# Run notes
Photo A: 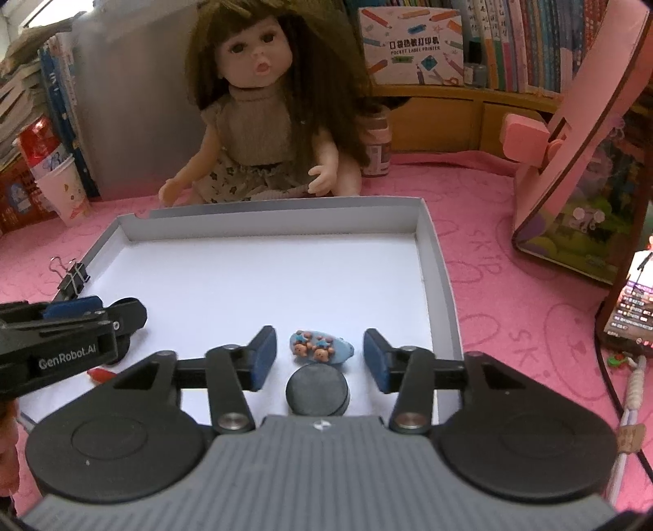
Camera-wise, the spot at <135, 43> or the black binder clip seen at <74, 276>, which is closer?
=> The black binder clip seen at <74, 276>
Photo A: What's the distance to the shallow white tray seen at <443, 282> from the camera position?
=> 6.6 inches
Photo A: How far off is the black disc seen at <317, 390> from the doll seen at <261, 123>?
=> 9.3 inches
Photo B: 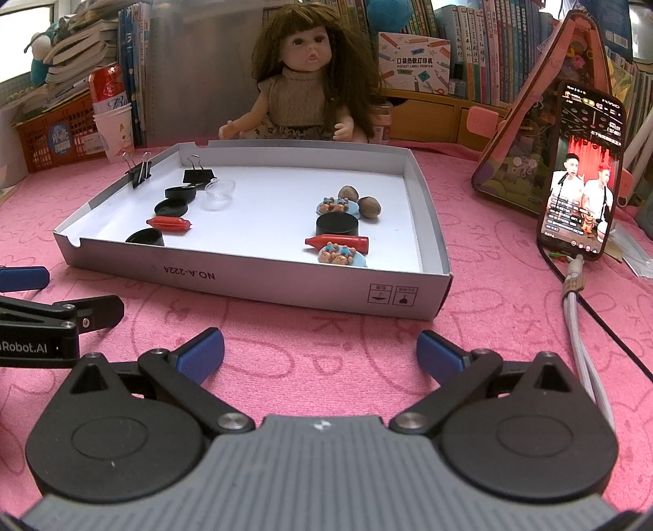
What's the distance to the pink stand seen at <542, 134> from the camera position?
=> 9.5 inches
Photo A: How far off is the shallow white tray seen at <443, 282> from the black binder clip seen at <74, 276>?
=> 11.8 inches
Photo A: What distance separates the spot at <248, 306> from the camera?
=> 8.2 inches
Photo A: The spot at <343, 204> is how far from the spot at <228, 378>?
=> 7.2 inches
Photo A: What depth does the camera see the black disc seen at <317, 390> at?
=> 5.9 inches
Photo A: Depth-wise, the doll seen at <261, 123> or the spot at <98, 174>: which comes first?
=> The doll seen at <261, 123>
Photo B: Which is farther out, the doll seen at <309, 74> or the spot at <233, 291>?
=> The doll seen at <309, 74>
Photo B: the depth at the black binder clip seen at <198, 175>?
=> 11.9 inches
